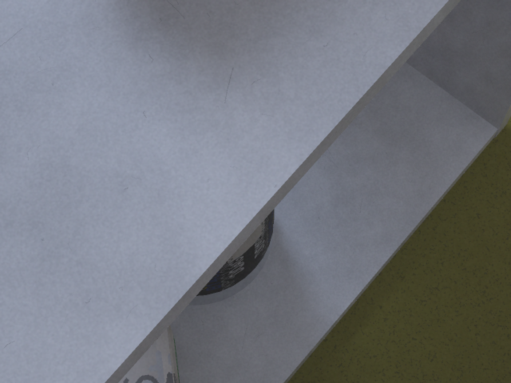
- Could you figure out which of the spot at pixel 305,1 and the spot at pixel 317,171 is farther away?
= spot at pixel 317,171
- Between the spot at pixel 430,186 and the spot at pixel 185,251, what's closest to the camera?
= spot at pixel 185,251
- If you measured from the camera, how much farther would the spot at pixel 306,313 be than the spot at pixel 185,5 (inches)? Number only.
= 8.9
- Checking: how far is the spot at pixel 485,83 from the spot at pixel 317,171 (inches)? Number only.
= 3.3
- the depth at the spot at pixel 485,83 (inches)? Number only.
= 19.9
